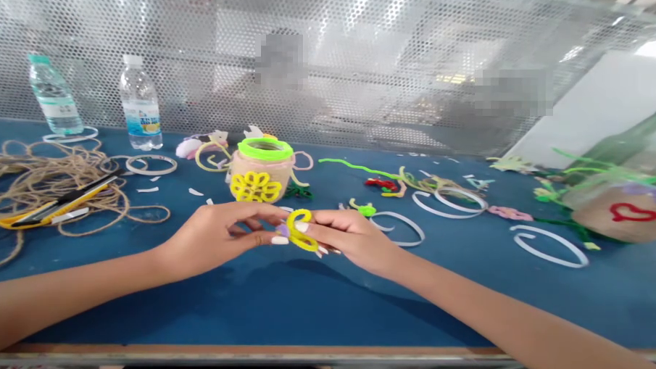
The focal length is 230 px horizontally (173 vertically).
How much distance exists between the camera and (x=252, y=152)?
0.289m

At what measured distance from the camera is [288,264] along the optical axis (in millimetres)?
270

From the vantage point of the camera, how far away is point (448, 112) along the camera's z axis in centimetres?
117.3

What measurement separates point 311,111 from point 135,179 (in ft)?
2.117

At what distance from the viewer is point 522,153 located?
93.5 centimetres

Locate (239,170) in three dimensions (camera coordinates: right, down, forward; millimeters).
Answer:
(-120, -24, 300)

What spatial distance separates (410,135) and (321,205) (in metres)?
0.703

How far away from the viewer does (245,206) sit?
0.664 feet

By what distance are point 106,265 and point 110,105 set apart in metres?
0.625

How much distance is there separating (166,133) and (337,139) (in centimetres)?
52.3

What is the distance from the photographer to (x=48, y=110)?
0.348m

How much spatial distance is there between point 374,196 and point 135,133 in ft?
1.696

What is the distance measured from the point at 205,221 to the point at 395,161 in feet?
2.166

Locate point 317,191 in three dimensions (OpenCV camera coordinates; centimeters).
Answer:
(-2.2, 1.6, 45.4)

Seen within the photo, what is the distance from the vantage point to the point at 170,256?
0.160 m

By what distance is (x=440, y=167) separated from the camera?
0.779 meters

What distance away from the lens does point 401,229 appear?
398 millimetres

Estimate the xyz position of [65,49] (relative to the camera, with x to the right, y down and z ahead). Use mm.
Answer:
(-645, -454, 398)
